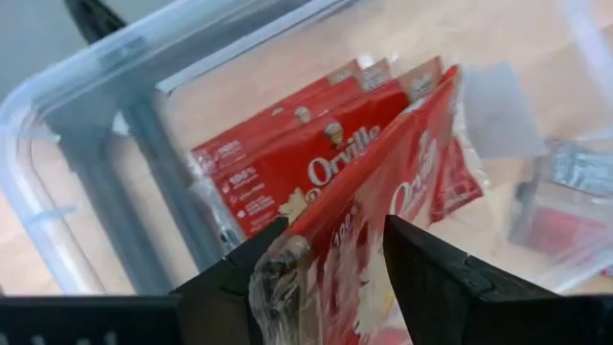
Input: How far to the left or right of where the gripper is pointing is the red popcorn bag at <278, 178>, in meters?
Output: 0.029 to the left
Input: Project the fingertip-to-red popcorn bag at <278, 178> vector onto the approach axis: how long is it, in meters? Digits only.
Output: 0.076
